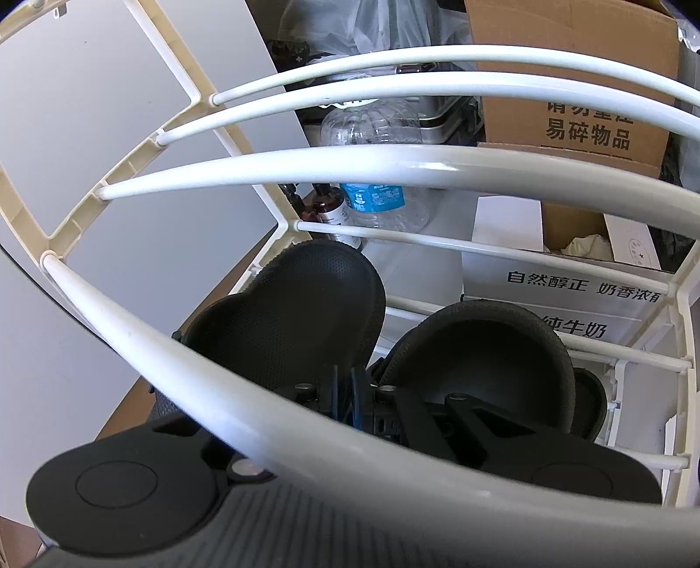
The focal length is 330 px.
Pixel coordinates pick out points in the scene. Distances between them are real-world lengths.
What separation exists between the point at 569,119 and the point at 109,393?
2.505 ft

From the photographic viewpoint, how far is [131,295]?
0.377 metres

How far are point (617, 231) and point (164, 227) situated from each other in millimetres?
611

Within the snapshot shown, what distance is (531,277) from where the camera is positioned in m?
0.294

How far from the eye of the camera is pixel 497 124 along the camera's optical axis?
358 millimetres

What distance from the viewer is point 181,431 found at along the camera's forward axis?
7.2cm

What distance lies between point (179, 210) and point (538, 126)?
496mm

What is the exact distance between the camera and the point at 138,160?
0.584 ft

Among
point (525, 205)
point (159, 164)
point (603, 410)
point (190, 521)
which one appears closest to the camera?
point (190, 521)

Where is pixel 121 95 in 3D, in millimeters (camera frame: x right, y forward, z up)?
(-275, 259, 241)

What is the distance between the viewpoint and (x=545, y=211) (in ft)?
1.389

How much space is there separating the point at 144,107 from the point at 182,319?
31.6 cm

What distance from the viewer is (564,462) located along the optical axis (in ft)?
0.176

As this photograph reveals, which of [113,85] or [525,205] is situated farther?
[525,205]

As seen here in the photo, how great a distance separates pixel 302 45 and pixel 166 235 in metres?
0.440

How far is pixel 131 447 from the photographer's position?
0.058 meters

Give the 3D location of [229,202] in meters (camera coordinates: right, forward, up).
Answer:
(-0.179, 0.443, 0.139)

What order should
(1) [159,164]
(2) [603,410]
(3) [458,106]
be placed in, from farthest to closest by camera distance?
(3) [458,106]
(1) [159,164]
(2) [603,410]

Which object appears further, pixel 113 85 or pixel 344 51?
pixel 344 51

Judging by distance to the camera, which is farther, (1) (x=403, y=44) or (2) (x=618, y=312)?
(1) (x=403, y=44)

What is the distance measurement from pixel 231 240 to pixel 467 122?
54.8 cm

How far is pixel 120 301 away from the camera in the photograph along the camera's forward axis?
1.202 feet

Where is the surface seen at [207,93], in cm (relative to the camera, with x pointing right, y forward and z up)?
(-11.6, 20.6, 16.4)
